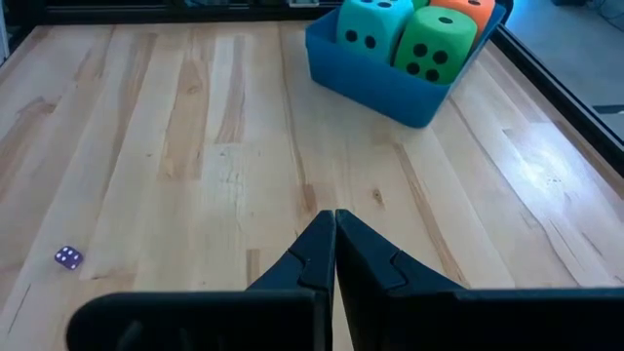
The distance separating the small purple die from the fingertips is 249 mm.
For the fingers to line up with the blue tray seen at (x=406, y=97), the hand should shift 95 mm to the right.
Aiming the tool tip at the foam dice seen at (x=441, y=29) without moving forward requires 140 mm to the right and 84 mm up.
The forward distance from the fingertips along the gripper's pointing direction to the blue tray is 261 mm.
